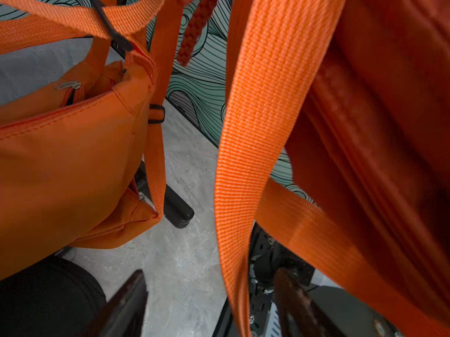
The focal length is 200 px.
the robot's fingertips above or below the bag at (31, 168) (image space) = below
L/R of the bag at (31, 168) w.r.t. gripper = left
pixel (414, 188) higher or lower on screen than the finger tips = higher
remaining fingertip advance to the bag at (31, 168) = 8 centimeters
